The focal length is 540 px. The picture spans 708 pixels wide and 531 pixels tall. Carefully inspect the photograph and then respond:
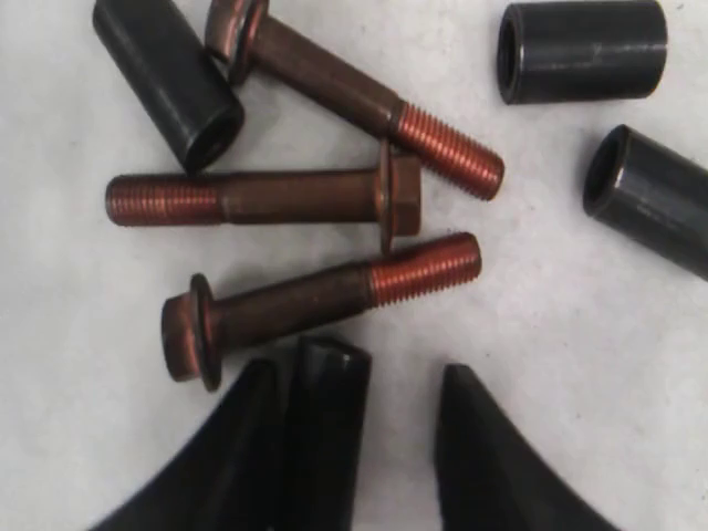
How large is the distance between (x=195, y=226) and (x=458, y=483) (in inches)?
3.12

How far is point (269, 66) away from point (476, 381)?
0.081 m

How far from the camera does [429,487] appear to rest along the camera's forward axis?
13.1 cm

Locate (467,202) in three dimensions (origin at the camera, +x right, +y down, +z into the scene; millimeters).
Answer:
(28, -10, 134)

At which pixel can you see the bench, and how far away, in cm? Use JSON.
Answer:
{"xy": [620, 365], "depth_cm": 13.5}

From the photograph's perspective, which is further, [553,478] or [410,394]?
[410,394]

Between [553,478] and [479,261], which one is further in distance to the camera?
[479,261]

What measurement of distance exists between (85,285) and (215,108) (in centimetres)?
5.2

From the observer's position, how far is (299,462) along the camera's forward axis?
111 mm

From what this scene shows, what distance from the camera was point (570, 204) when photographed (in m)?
0.136

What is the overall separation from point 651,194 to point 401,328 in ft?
0.205

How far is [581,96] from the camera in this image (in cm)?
12.7

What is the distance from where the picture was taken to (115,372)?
129 millimetres

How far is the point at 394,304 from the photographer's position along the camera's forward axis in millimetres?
132

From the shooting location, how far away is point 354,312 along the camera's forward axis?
0.122 metres

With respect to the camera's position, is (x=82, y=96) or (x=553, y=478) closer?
(x=553, y=478)

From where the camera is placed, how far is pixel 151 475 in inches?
5.03

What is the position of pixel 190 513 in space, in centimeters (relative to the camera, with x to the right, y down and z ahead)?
(-2.1, 3.5, 7.2)
